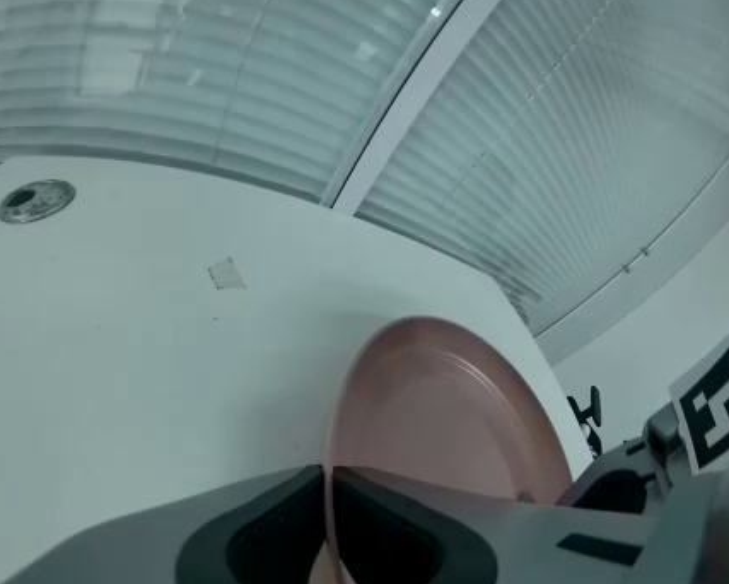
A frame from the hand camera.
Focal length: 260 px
Which one's further back, point (173,374) or point (514,197)?
Point (514,197) is farther.
Which one's further back, point (156,222) or point (524,263)?
Point (524,263) is farther.
Estimate the camera's range to point (530,461). Give it in inches.
It's about 7.4 inches away.
Between point (514,197) and point (530,461), what's the distance (inches)?
Best guess: 16.4 inches.
